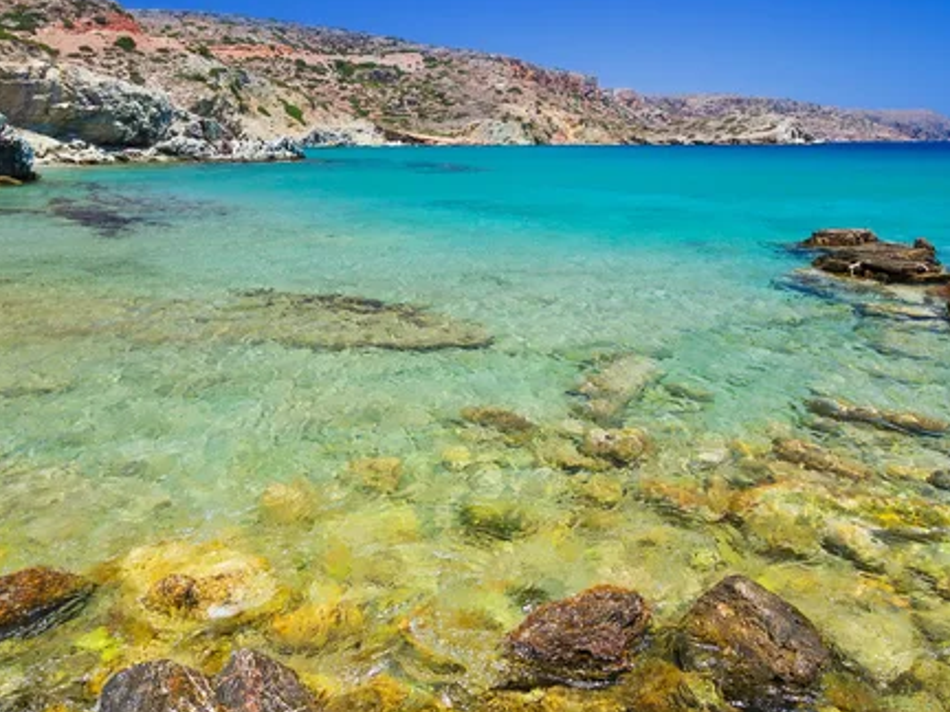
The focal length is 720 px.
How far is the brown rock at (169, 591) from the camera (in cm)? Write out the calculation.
Endpoints: (144, 599), (200, 599)
Physical size ≈ 32.8 cm
Size in the image = 200 - 144 = 56 px
Depth = focal length * physical size / size in the image = 720 * 32.8 / 56 = 421.7 cm
